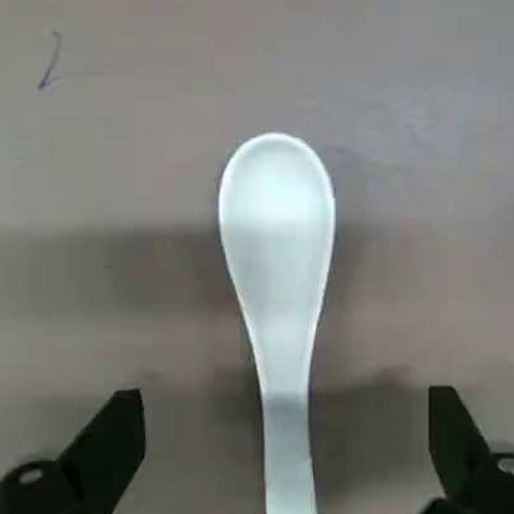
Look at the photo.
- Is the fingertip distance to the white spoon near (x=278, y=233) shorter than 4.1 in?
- Yes
